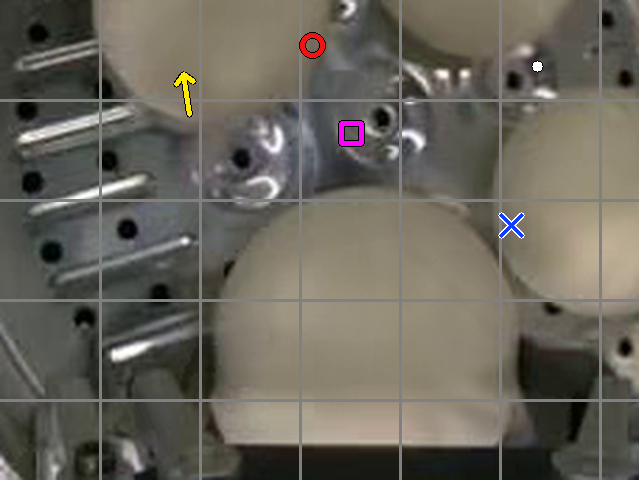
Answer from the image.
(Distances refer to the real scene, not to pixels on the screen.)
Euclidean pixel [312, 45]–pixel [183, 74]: 0.04 m.
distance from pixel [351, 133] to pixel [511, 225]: 0.06 m.
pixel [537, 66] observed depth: 0.33 m.
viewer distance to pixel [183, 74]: 0.28 m.
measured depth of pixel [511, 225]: 0.31 m.
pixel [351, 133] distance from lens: 0.31 m.
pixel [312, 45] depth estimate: 0.29 m.
